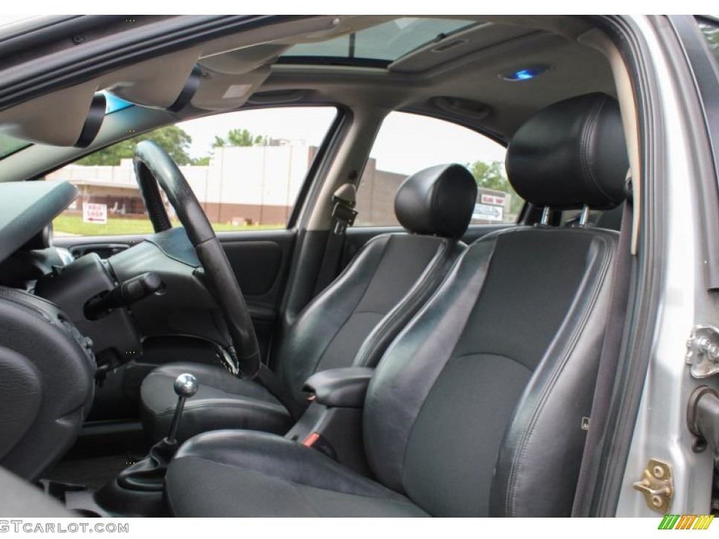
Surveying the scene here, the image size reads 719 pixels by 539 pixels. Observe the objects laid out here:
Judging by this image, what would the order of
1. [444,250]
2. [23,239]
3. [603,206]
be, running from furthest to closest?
[444,250], [603,206], [23,239]

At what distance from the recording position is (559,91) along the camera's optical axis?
279 cm

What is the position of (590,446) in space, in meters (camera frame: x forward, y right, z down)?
(1.08, 0.36, 0.28)

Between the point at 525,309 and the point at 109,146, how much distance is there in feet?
4.95

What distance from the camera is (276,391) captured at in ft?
6.84

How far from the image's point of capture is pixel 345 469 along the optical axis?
5.57ft

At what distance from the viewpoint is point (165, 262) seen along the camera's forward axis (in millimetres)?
1917

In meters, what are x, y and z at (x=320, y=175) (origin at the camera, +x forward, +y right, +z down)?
(3.12, -0.18, -0.43)

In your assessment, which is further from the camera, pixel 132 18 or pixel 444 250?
pixel 444 250

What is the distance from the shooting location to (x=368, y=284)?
2.58 meters

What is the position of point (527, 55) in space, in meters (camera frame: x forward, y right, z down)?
(2.43, 0.60, -0.76)

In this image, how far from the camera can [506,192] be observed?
3042 millimetres

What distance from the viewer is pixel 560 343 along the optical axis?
51.8 inches

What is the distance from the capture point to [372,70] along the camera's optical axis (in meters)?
2.77

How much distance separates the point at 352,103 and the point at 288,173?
42 cm

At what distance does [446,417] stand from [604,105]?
771mm

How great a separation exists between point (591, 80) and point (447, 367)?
151 cm

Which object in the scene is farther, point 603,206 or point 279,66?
point 279,66

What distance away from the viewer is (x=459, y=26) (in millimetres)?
2187

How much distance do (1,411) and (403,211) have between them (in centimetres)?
151

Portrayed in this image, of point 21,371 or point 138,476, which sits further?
point 138,476

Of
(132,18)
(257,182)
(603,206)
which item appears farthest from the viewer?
(257,182)

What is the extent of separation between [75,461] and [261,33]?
179 centimetres
